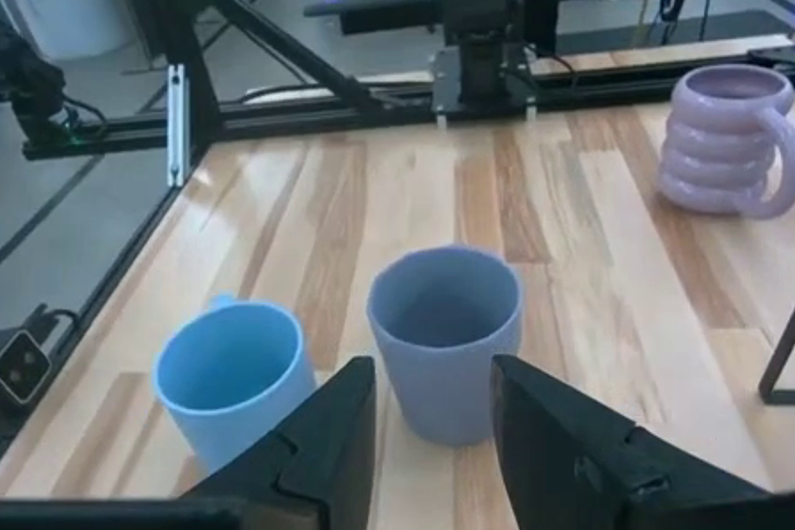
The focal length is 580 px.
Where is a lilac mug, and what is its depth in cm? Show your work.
Location: (717, 128)
Edge pixels: (728, 213), (743, 66)
Apparent span = √((743 - 728)² + (213 - 66)²) = 148 px
Actual span ≈ 12.4 cm
Distance from the camera = focal length × actual span / apparent span = 580 × 12.4 / 148 = 48.6 cm
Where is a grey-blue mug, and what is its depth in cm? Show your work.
Location: (443, 299)
Edge pixels: (444, 248), (444, 443)
Apparent span = 443 - 248 = 195 px
Actual span ≈ 12.1 cm
Distance from the camera = focal length × actual span / apparent span = 580 × 12.1 / 195 = 36.0 cm
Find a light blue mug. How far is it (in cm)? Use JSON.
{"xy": [235, 379], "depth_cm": 38.6}
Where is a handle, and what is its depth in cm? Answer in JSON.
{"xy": [756, 208], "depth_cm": 46.2}
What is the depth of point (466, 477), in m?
0.347
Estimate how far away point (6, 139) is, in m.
3.284
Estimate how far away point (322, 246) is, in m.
0.555
